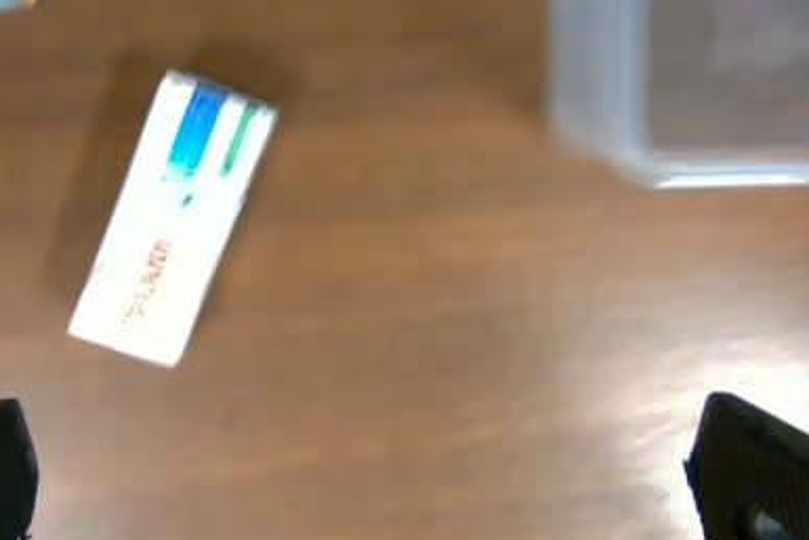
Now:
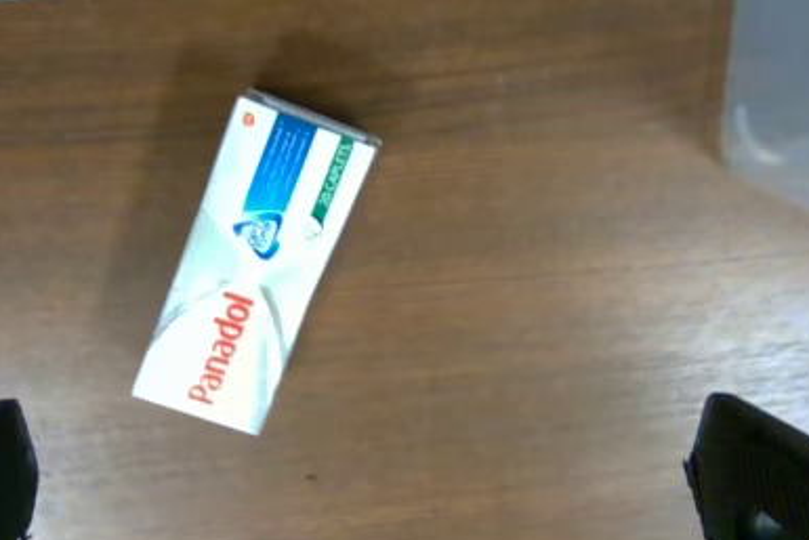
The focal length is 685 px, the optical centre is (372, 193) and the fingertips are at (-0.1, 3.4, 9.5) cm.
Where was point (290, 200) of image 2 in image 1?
[203, 157]
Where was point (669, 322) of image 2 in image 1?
[525, 280]
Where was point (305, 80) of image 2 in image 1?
[221, 73]
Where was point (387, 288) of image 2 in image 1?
[288, 247]
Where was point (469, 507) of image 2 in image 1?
[368, 452]
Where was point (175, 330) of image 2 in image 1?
[106, 271]
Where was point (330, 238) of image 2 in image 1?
[237, 191]
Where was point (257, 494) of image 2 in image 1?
[180, 436]
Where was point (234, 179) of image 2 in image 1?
[159, 140]
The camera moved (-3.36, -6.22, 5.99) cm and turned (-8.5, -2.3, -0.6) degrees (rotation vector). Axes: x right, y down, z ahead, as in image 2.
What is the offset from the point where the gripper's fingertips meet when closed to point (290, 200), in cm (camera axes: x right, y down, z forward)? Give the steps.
Same point in image 1: (203, 157)
Lens distortion: small
Without the rotation = (203, 157) rotated by (8.5, 2.3, 0.6) degrees = (230, 53)
Disparity in y = 53 - 200 = -147 px
Pixels from centre = 53 - 193 = -140 px
Depth = (focal length * move down - pixels from centre * move ahead) / disparity = (685 * (-6.22) - (-140) * 5.99) / (-147) = (-4260.7 - (-838.6)) / (-147) = -3422.1 / (-147) = 23.3 cm
Right of the camera = (x - centre x) * depth / focal length = (290 - 372) * 23.3 / 685 = -2.8 cm
Down from the camera = (y - centre y) * depth / focal length = (200 - 193) * 23.3 / 685 = 0.2 cm
From the fingertips = (right, down, depth) - fingertips = (-2.8, 0.2, 23.3) - (-0.1, 3.4, 9.5) = (-2.7, -3.2, 13.8) cm
Between the fingers? no
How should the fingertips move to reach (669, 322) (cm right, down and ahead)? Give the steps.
Same point in image 1: (525, 280)
Lens distortion: small
Without the rotation = (525, 280) rotated by (8.5, 2.3, 0.6) degrees = (552, 180)
Disparity in y = 180 - 322 = -142 px
Pixels from centre = 180 - 193 = -13 px
Depth = (focal length * move down - pixels from centre * move ahead) / disparity = (685 * (-6.22) - (-13) * 5.99) / (-142) = (-4260.7 - (-77.87)) / (-142) = -4182.83 / (-142) = 29.5 cm
Right of the camera = (x - centre x) * depth / focal length = (669 - 372) * 29.5 / 685 = 12.8 cm
Down from the camera = (y - centre y) * depth / focal length = (322 - 193) * 29.5 / 685 = 5.6 cm
From the fingertips = (right, down, depth) - fingertips = (12.8, 5.6, 29.5) - (-0.1, 3.4, 9.5) = (12.9, 2.2, 20.0) cm
Between the fingers? no
